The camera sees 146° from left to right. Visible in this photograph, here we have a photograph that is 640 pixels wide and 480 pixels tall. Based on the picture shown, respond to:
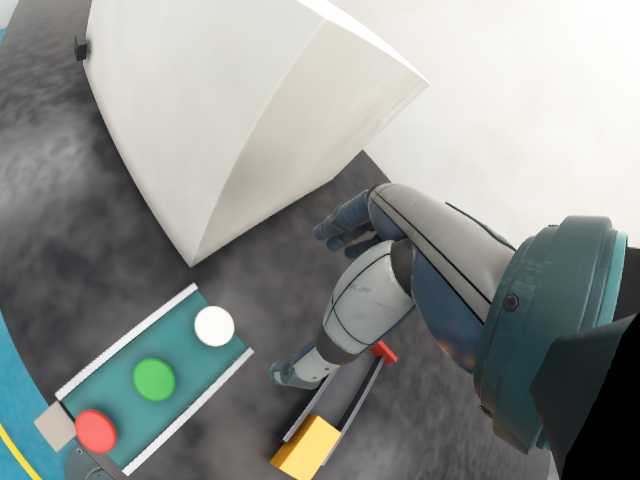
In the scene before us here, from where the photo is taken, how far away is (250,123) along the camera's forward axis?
0.14 metres

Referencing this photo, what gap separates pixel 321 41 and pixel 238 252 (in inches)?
12.34

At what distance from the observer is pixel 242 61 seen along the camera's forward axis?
12.1cm

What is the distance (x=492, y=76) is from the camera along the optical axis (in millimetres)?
797

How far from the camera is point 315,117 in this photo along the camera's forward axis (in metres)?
0.20

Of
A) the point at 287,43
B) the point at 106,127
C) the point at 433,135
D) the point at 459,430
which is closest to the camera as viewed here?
the point at 287,43

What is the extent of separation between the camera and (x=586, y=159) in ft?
2.22

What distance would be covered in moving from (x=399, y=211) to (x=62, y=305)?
358 mm

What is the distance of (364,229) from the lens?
186mm

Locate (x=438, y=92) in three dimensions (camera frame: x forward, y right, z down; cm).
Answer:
(98.5, 58.1, -72.3)

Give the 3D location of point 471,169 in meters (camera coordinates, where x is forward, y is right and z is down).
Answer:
(1.081, 0.772, -0.359)

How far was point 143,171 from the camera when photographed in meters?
0.27

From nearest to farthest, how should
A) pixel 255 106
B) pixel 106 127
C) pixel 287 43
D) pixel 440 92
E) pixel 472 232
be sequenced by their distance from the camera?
pixel 472 232
pixel 287 43
pixel 255 106
pixel 106 127
pixel 440 92

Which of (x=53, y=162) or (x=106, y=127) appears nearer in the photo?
(x=53, y=162)

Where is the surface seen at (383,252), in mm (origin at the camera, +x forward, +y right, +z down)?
(84, 22, 4)

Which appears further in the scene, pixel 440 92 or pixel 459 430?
pixel 440 92

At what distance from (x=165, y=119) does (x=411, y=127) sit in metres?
1.24

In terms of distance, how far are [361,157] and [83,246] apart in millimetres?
740

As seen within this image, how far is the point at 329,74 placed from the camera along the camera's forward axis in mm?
143

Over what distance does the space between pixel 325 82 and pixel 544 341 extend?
180 mm

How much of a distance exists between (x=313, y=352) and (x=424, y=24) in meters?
1.41

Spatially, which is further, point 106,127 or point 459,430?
point 459,430

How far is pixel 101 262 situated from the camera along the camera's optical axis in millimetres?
232
